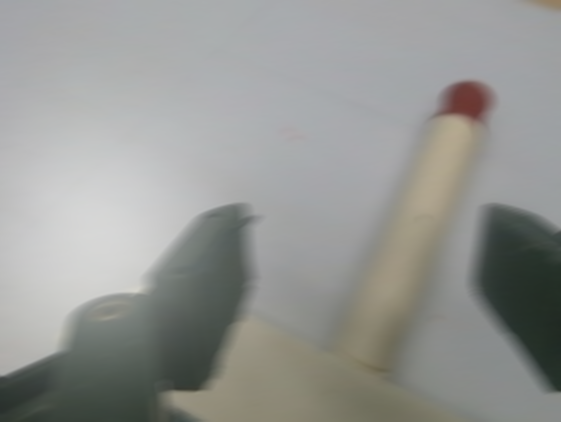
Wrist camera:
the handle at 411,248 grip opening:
21 millimetres
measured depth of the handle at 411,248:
154 millimetres
